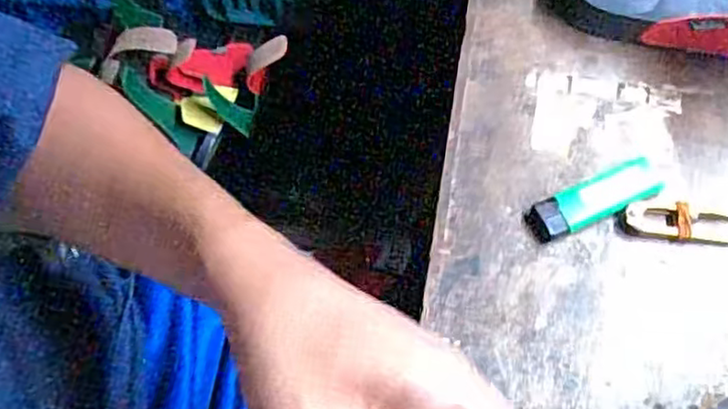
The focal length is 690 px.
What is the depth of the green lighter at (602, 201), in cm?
39.9
